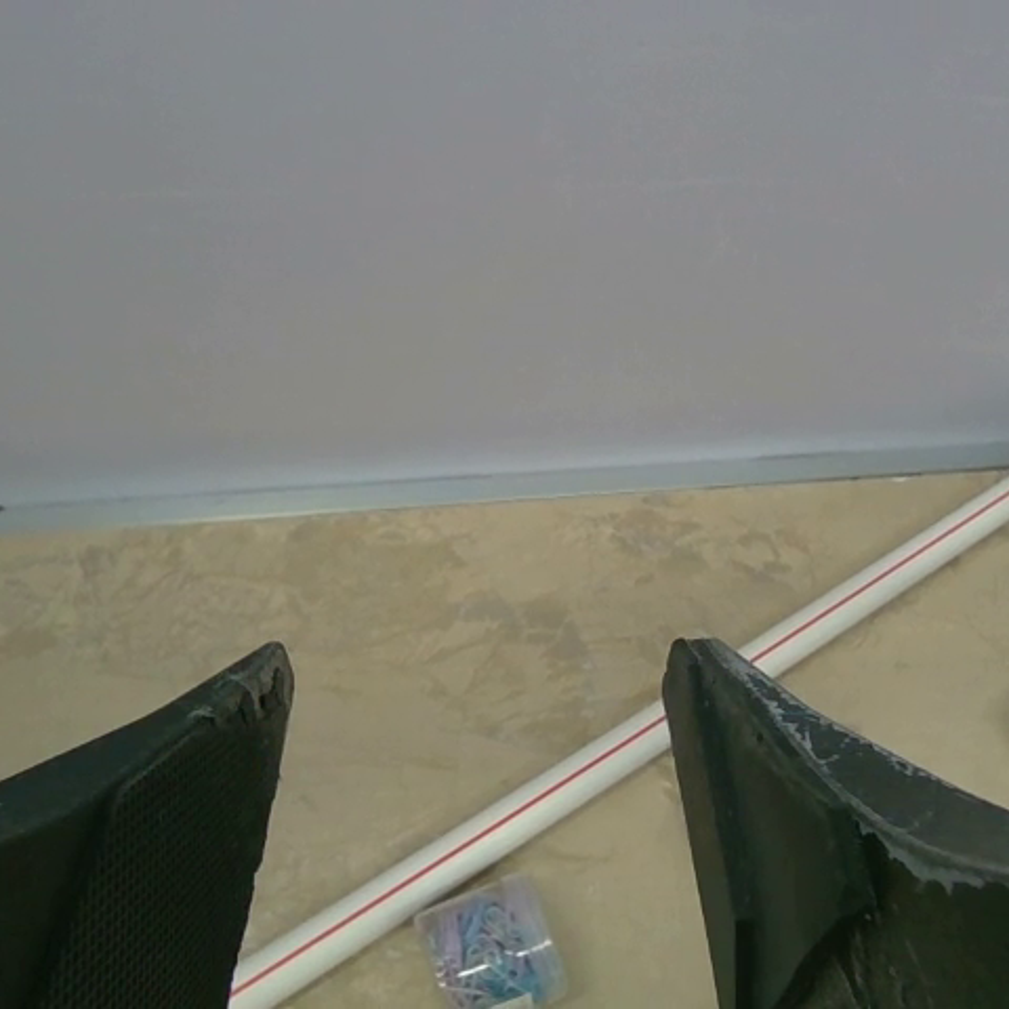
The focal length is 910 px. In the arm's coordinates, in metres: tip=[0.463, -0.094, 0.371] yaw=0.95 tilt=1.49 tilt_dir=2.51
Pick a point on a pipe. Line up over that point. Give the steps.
Pipe: at (396, 894)
Going straight down, the gripper lands: below the picture
Error right in the picture ≈ -0.039 m
Error up in the picture ≈ 0.050 m
Picture right, in the arm's axes = (cos(yaw), sin(yaw)) = (cos(0.95), sin(0.95)) = (0.582, 0.813)
Picture up, in the arm's axes = (-sin(yaw), cos(yaw)) = (-0.813, 0.582)
Move = error right * picture right + error up * picture up = -0.039 * (0.582, 0.813) + 0.050 * (-0.813, 0.582) = (-0.063, -0.003) m
New position = tip + move = (0.463, -0.094) + (-0.063, -0.003) = (0.400, -0.097) m
Distance to move = sqrt((-0.063)^2 + (-0.003)^2) = 0.063 m
Lined up before moving (within 0.02 m)? 0.063 >= 0.02, so no
